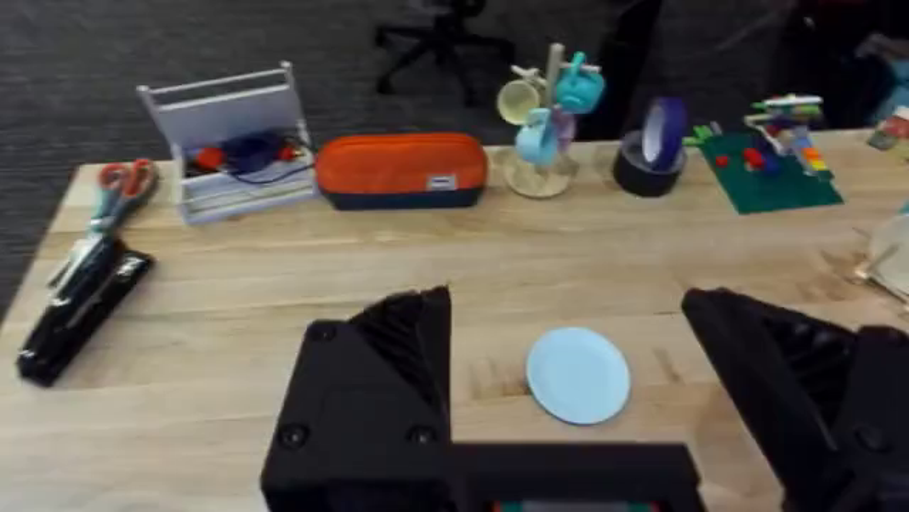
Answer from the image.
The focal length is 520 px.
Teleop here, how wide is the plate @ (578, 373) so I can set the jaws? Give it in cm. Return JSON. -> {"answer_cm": 11.8}
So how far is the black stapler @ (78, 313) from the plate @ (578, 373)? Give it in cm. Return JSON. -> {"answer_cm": 57.5}
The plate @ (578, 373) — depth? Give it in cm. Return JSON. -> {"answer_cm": 58.5}
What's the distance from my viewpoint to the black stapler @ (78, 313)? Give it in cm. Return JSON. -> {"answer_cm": 59.3}
